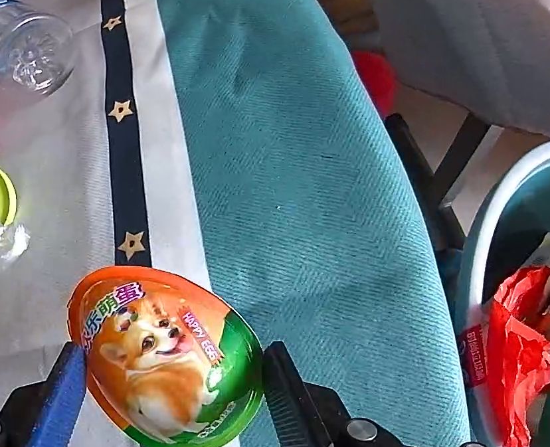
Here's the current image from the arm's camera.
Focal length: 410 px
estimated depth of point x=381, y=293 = 0.168m
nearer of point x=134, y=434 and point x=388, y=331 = Point x=134, y=434
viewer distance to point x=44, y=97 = 0.254m
